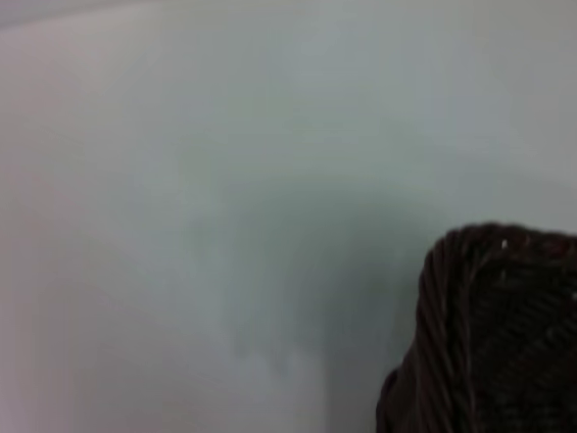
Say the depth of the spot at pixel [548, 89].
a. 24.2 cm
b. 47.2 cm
b.
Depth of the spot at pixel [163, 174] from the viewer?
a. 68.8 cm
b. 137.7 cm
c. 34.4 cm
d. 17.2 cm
c.
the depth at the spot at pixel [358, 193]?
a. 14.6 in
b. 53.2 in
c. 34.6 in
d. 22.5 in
a.
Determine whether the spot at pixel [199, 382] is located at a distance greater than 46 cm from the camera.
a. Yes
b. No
b.
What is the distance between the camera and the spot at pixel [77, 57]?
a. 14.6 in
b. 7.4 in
a.
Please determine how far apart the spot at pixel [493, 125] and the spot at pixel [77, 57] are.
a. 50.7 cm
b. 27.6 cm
b.
